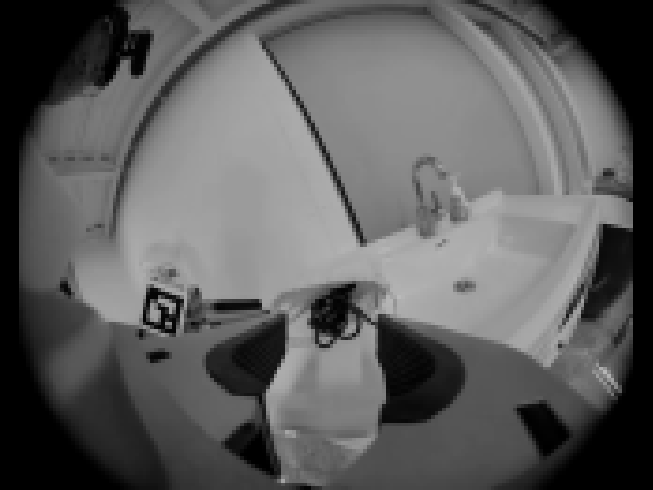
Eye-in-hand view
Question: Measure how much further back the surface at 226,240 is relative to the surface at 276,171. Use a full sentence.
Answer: The additional distance from the camera to the surface at 226,240, beyond the surface at 276,171, is 11.3 centimetres.

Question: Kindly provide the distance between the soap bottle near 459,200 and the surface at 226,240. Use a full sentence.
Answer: The surface at 226,240 lies at a distance from the soap bottle near 459,200 of about 103.1 centimetres.

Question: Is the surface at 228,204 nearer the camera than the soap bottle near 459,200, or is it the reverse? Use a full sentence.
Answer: Measured from the camera, the closer of the surface at 228,204 and the soap bottle near 459,200 is the soap bottle near 459,200.

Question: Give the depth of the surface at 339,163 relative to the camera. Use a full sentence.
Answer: Relative to the camera, the surface at 339,163 sits at a depth of 63.0 centimetres.

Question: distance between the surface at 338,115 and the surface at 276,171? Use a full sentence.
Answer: Taking depth into account, the surface at 338,115 and the surface at 276,171 are 44.0 centimetres apart.

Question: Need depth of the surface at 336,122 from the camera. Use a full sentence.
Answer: The distance from the camera to the surface at 336,122 is 58.6 centimetres.

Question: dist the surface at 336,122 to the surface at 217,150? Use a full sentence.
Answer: Between the surface at 336,122 and the surface at 217,150, the distance is 61.2 centimetres.

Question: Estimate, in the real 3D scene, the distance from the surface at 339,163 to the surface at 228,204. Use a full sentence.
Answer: The distance from the surface at 339,163 to the surface at 228,204 is 56.8 centimetres.

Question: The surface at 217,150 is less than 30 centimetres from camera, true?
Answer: No.

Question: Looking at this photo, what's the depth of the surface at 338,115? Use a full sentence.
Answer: By my estimate, the surface at 338,115 is 57.7 centimetres from the camera.

